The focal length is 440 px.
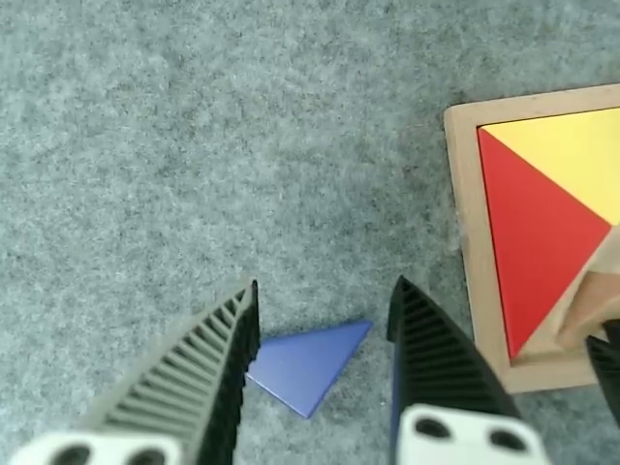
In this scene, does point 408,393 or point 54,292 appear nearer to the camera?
point 408,393

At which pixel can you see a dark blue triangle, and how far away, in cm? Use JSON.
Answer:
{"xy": [310, 363], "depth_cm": 18.4}

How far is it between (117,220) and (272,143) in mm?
77

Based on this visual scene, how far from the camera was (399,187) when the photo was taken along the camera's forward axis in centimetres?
19.4

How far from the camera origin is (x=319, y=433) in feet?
0.625

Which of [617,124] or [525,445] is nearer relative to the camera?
[525,445]

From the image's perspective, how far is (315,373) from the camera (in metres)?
0.183

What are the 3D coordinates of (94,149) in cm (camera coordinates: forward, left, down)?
(19.8, 9.7, -3.7)

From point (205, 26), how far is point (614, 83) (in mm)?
185

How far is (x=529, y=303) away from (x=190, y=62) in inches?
7.12

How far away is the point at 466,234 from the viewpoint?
186 millimetres

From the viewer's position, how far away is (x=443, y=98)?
195mm

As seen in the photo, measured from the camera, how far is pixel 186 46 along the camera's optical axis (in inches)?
7.87

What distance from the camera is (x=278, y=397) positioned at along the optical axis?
18.4 centimetres

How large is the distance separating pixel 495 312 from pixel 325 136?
0.105m

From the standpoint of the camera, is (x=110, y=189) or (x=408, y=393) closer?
(x=408, y=393)

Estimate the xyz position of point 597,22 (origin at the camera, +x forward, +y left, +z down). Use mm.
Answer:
(196, -129, -94)

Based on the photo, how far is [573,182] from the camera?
7.21 inches
